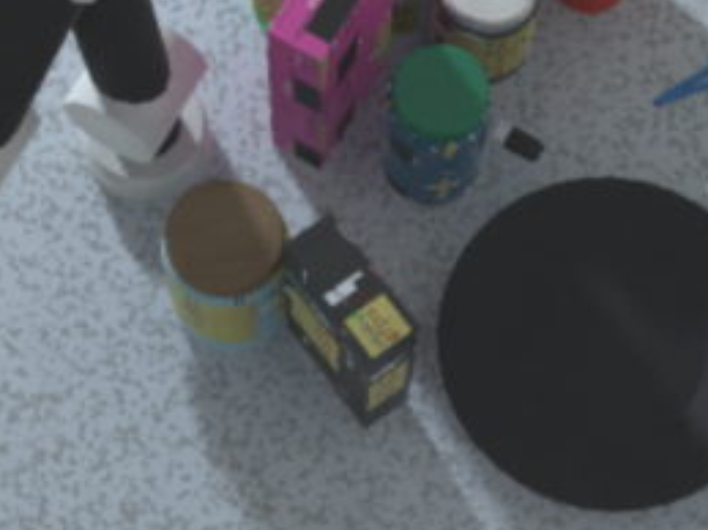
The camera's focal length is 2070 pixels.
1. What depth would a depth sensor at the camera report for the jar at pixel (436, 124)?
132 centimeters
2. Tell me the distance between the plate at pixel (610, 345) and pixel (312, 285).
27 centimeters
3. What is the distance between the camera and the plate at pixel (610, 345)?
141 centimeters
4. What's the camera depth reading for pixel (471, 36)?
139 centimeters
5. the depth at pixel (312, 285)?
124 centimeters
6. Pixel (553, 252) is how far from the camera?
143 centimeters
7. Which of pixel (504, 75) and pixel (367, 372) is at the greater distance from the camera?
pixel (504, 75)
